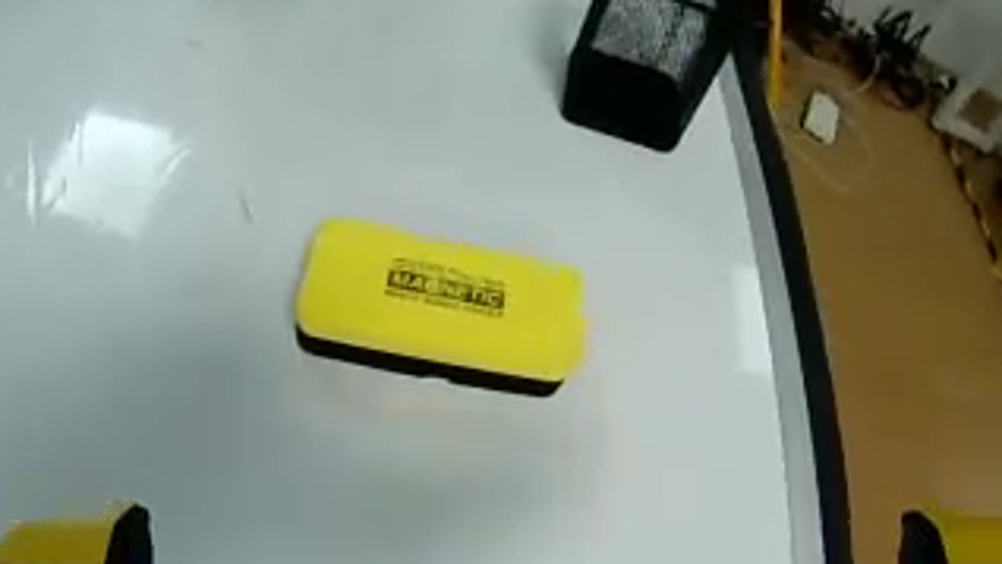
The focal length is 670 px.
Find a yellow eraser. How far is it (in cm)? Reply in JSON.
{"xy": [395, 297], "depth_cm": 25.2}
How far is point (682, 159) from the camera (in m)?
0.382
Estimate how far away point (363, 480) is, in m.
0.222
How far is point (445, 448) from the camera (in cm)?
23.9
